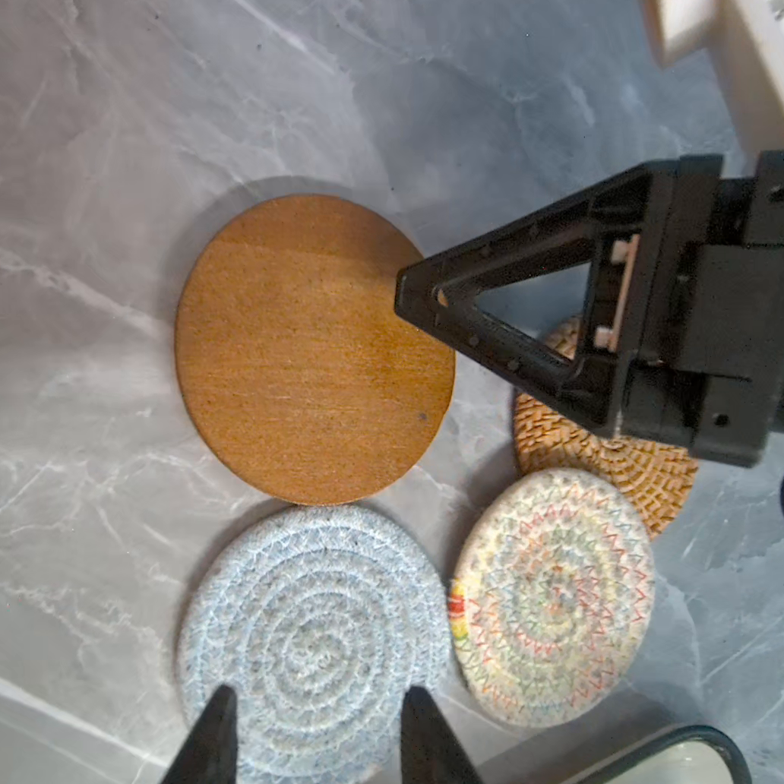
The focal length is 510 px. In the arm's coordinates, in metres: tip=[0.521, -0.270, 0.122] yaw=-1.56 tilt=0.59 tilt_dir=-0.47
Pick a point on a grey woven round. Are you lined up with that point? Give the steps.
Grey woven round: pixel (317, 614)
Spot straight below the gripper: (238, 591)
Gap right in the image: about 0.032 m
Gap up in the image: about -0.011 m
Image right, in the arm's axes = (cos(yaw), sin(yaw)) = (cos(-1.56), sin(-1.56)) = (0.011, -1.000)
Image up, in the arm's axes = (-sin(yaw), cos(yaw)) = (1.000, 0.011)
Move = gap right * image right + gap up * image up = 0.032 * (0.011, -1.000) + (-0.011) * (1.000, 0.011) = (-0.011, -0.032) m
New position = tip + move = (0.521, -0.270) + (-0.011, -0.032) = (0.510, -0.302) m
Distance to move = sqrt((-0.011)^2 + (-0.032)^2) = 0.034 m
Lined up (within 0.02 m)? 0.034 >= 0.02, so no
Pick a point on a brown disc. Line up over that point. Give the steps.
Brown disc: pixel (317, 386)
Spot straight below the gripper: (238, 591)
Gap right in the image: about 0.029 m
Gap up in the image: about 0.071 m
Image right, in the arm's axes = (cos(yaw), sin(yaw)) = (cos(-1.56), sin(-1.56)) = (0.011, -1.000)
Image up, in the arm's axes = (-sin(yaw), cos(yaw)) = (1.000, 0.011)
Move = gap right * image right + gap up * image up = 0.029 * (0.011, -1.000) + 0.071 * (1.000, 0.011) = (0.071, -0.028) m
New position = tip + move = (0.521, -0.270) + (0.071, -0.028) = (0.592, -0.298) m
Distance to move = sqrt(0.071^2 + (-0.028)^2) = 0.076 m
Lined up before the move (within 0.02 m)? 0.076 >= 0.02, so no
